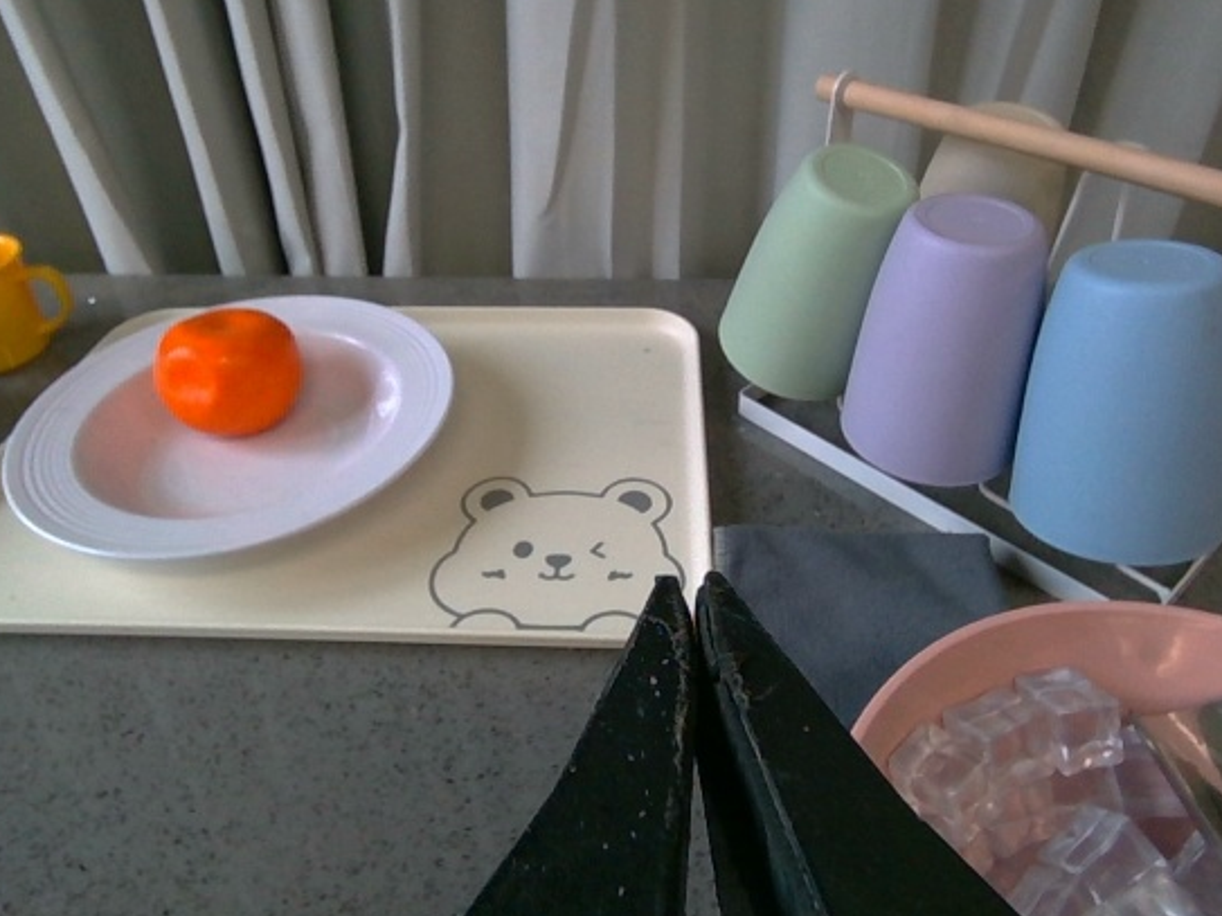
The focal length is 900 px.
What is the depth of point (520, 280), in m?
0.65
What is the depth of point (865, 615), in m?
0.36
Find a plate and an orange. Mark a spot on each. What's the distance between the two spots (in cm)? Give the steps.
Plate: at (111, 478), depth ≈ 44.6 cm
Orange: at (226, 365), depth ≈ 45.8 cm
Difference in the image plane ≈ 7.8 cm
Depth difference = 45.8 − 44.6 = 1.2 cm
Total distance = √(difference in the image plane² + depth difference²) = √(7.8² + 1.2²) = 7.9 cm
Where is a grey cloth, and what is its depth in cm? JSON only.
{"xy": [851, 602], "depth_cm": 37.1}
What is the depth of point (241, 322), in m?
0.48
